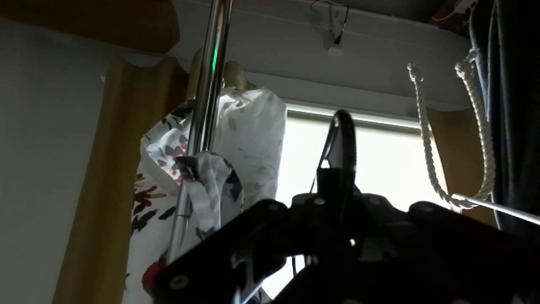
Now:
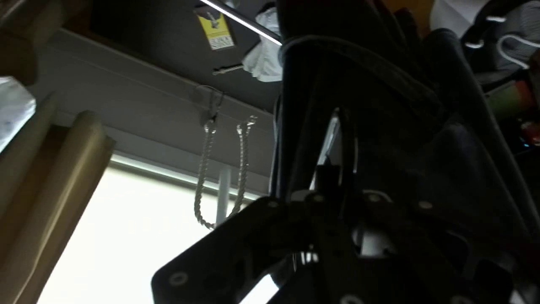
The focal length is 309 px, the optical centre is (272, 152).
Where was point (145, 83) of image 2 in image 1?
[263, 14]
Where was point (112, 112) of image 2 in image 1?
[242, 55]
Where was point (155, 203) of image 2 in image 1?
[301, 141]
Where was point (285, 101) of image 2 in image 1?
[508, 25]
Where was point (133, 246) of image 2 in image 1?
[291, 183]
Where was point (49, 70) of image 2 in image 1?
[180, 22]
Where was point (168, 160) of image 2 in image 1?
[304, 96]
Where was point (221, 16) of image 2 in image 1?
out of view
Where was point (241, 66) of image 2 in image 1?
out of view
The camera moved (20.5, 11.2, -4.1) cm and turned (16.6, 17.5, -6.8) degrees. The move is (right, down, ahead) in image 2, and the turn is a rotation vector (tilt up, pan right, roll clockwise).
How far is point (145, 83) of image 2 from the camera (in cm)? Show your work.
Same point in image 1: (263, 14)
Lens distortion: small
With the camera's turn undone = (263, 14) rotated by (-16.6, -17.5, 6.8) degrees = (180, 102)
Disparity in x = 180 - 145 = 35 px
Pixels from centre = 180 - 272 = -92 px
Depth = (focal length * move right - pixels from centre * move ahead) / disparity = (309 * 20.5 - (-92) * (-4.1)) / 35 = (6334.5 - 377.2) / 35 = 5957.3 / 35 = 170.2 cm
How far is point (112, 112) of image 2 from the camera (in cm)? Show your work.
Same point in image 1: (242, 55)
Lens distortion: small
With the camera's turn undone = (242, 55) rotated by (-16.6, -17.5, 6.8) degrees = (151, 136)
Disparity in x = 151 - 112 = 39 px
Pixels from centre = 151 - 272 = -121 px
Depth = (focal length * move right - pixels from centre * move ahead) / disparity = (309 * 20.5 - (-121) * (-4.1)) / 39 = (6334.5 - 496.1) / 39 = 5838.4 / 39 = 149.7 cm
